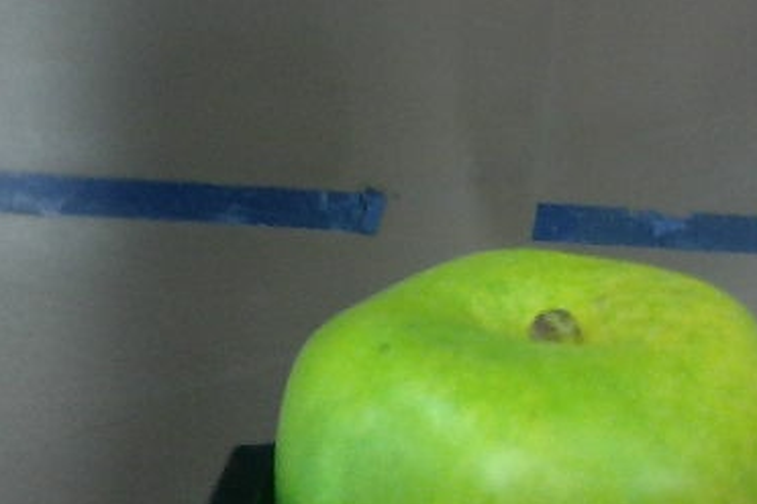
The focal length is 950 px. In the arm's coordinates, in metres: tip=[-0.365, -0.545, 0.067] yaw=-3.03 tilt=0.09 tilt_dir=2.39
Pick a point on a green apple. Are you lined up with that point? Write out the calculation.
Green apple: pixel (527, 433)
Where the gripper would land: (531, 471)
Offset right in the picture ≈ -0.004 m
Offset up in the picture ≈ 0.021 m
Picture right, in the arm's axes = (cos(yaw), sin(yaw)) = (cos(-3.03), sin(-3.03)) = (-0.994, -0.111)
Picture up, in the arm's axes = (-sin(yaw), cos(yaw)) = (0.111, -0.994)
Move = offset right * picture right + offset up * picture up = -0.004 * (-0.994, -0.111) + 0.021 * (0.111, -0.994) = (0.006, -0.020) m
Goal = tip + move = (-0.365, -0.545) + (0.006, -0.020) = (-0.359, -0.565) m
Distance to move = sqrt(0.006^2 + (-0.020)^2) = 0.021 m
Lined up (within 0.02 m)? 0.021 >= 0.02, so no
